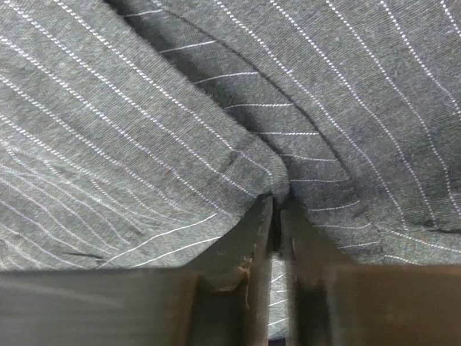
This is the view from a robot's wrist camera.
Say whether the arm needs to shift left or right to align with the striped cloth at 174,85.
left

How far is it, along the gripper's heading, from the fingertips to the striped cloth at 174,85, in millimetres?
16

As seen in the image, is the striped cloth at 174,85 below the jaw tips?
no

